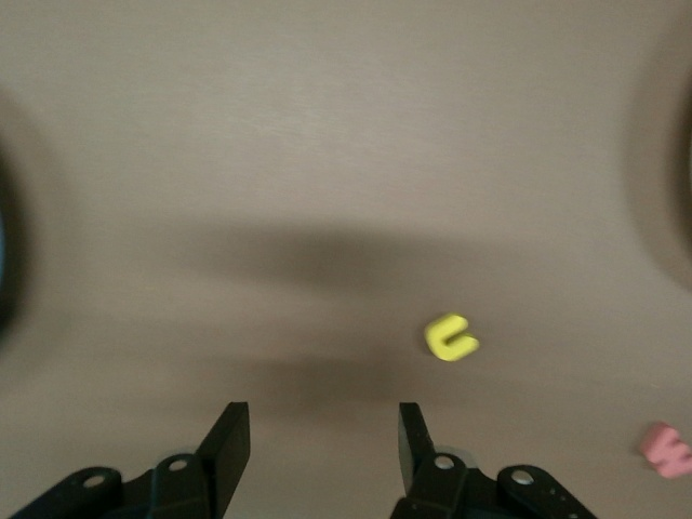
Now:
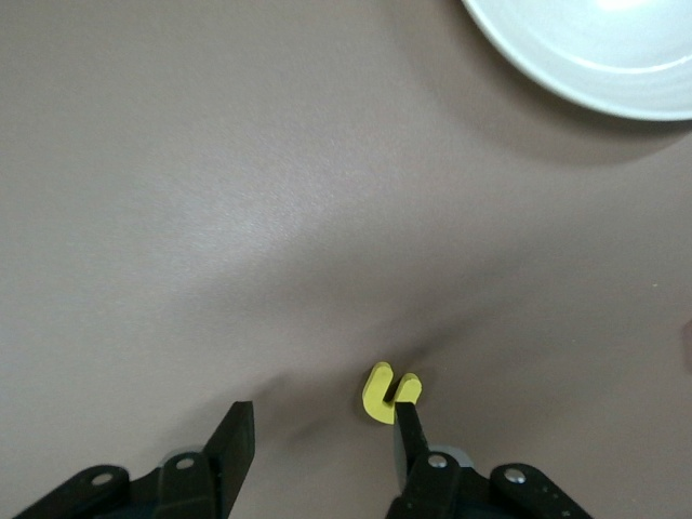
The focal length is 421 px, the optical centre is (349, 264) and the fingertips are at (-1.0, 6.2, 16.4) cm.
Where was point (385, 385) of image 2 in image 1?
[446, 325]
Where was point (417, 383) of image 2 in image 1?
[472, 339]
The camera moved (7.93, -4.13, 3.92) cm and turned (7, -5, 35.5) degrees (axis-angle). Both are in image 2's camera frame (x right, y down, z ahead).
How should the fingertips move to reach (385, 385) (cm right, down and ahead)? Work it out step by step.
Match in image 1: (446, 325)
Lens distortion: small
Without the rotation = (446, 325) rotated by (-7, 5, -35.5) degrees = (519, 295)
Disparity in x = 519 − 385 = 134 px
Pixels from centre = 519 − 349 = 170 px
Depth = (focal length × move right − pixels from centre × move ahead) ÷ disparity = (421 × 7.93 − 170 × 3.92) ÷ 134 = (3338.53 − 666.4) ÷ 134 = 2672.13 ÷ 134 = 19.9 cm
Right of the camera = (x − centre x) × depth ÷ focal length = (385 − 349) × 19.9 ÷ 421 = 1.7 cm
Down from the camera = (y − centre y) × depth ÷ focal length = (385 − 264) × 19.9 ÷ 421 = 5.7 cm
From the fingertips = (right, down, depth) − fingertips = (1.7, 5.7, 19.9) − (-1.0, 6.2, 16.4) = (2.7, -0.5, 3.5) cm
Between the fingers? no
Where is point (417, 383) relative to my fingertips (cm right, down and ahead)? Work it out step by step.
Match in image 1: (472, 339)
Lens distortion: small
Without the rotation = (472, 339) rotated by (-7, 5, -35.5) degrees = (551, 291)
Disparity in x = 551 − 417 = 134 px
Pixels from centre = 551 − 349 = 202 px
Depth = (focal length × move right − pixels from centre × move ahead) ÷ disparity = (421 × 7.93 − 202 × 3.92) ÷ 134 = (3338.53 − 791.84) ÷ 134 = 2546.69 ÷ 134 = 19.0 cm
Right of the camera = (x − centre x) × depth ÷ focal length = (417 − 349) × 19.0 ÷ 421 = 3.1 cm
Down from the camera = (y − centre y) × depth ÷ focal length = (383 − 264) × 19.0 ÷ 421 = 5.4 cm
From the fingertips = (right, down, depth) − fingertips = (3.1, 5.4, 19.0) − (-1.0, 6.2, 16.4) = (4.1, -0.8, 2.6) cm
Between the fingers? no
